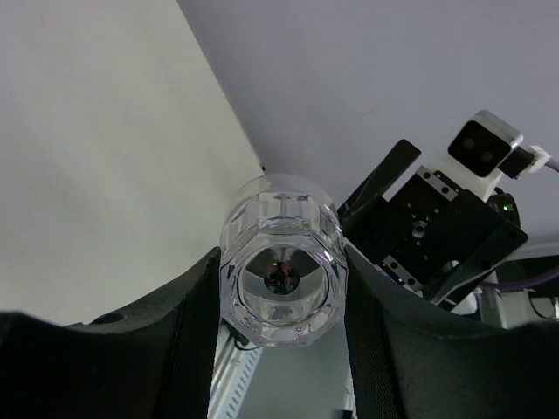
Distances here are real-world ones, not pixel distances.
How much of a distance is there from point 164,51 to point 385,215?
46.0cm

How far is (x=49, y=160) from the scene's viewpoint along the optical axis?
35.6 cm

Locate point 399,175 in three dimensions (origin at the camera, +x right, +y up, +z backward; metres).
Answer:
(0.099, 0.031, -0.294)

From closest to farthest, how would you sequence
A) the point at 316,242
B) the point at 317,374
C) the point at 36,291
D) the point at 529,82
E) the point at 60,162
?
the point at 316,242, the point at 36,291, the point at 60,162, the point at 529,82, the point at 317,374

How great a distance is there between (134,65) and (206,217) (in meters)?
0.247

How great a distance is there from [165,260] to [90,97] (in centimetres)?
22.5

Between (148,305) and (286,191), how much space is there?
0.079 meters

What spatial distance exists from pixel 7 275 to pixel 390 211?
0.346 metres

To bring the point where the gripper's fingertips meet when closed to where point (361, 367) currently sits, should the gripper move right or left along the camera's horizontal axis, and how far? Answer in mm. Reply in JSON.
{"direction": "right", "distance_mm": 26}

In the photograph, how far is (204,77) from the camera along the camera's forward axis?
0.634 metres

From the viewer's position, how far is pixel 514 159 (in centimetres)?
26.6

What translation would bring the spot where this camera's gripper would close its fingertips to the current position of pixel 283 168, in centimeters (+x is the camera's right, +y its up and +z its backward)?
(0.0, 12.2, -67.9)

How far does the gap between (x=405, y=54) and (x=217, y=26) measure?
372 millimetres

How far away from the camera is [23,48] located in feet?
1.165

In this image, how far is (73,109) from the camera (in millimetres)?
391

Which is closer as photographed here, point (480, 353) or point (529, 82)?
point (480, 353)

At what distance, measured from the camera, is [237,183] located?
658mm

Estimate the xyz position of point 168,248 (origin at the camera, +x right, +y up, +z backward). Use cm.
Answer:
(-16.1, -5.2, -47.3)

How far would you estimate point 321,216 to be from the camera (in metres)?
0.140

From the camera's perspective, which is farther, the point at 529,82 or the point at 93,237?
the point at 529,82

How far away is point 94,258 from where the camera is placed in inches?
14.84

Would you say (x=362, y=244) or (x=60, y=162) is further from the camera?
(x=60, y=162)

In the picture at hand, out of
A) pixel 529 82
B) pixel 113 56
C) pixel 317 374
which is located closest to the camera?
pixel 113 56

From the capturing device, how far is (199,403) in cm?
10.6

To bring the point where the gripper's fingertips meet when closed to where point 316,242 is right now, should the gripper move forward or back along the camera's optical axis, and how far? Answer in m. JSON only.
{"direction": "back", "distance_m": 0.026}

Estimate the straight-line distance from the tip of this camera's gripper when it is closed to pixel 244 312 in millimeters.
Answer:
32

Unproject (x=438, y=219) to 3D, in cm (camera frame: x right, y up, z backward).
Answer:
(12.5, -0.7, -27.8)
